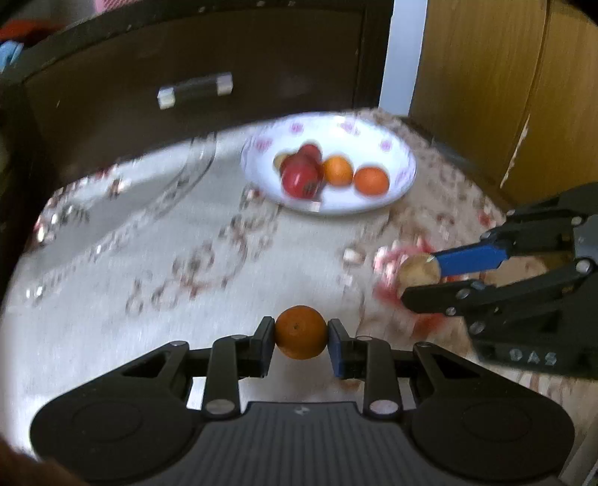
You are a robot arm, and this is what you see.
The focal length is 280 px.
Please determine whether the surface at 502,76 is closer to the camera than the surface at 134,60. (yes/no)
No.
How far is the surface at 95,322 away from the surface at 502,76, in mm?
911mm.
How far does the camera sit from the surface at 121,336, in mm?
177mm.
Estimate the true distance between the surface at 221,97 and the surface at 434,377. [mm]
357mm.
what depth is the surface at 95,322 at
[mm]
180mm.
